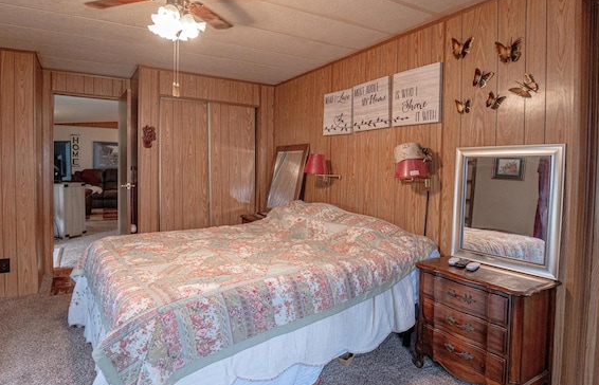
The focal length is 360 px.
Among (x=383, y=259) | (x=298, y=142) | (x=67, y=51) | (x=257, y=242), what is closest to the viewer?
(x=383, y=259)

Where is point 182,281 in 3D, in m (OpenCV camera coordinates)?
(-0.56, 0.43, 1.71)

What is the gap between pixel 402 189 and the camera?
2886 mm

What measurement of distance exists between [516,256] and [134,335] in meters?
2.04

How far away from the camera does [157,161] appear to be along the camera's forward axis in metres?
3.91

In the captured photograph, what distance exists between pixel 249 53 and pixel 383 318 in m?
2.54

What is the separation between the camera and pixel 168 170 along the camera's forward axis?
3999 millimetres

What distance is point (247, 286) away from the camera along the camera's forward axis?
5.59 feet

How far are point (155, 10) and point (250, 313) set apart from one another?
208 centimetres

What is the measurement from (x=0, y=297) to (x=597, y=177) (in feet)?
15.3

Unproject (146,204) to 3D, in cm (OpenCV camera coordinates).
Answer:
(-166, 13, 386)

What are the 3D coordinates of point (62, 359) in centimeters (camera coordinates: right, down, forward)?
(-151, 107, 224)

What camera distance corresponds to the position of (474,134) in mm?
2394

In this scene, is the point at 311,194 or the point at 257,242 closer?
the point at 257,242

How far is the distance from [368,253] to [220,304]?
1.11 meters

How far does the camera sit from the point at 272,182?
436 centimetres

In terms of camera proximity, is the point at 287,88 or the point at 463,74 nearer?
the point at 463,74

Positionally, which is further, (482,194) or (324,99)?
(324,99)

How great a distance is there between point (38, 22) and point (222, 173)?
2.27 metres

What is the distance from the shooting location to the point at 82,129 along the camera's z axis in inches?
362

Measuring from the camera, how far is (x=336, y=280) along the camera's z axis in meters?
2.00

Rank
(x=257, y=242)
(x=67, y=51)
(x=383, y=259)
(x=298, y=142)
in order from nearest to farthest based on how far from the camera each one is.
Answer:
(x=383, y=259) < (x=257, y=242) < (x=67, y=51) < (x=298, y=142)

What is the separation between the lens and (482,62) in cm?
236
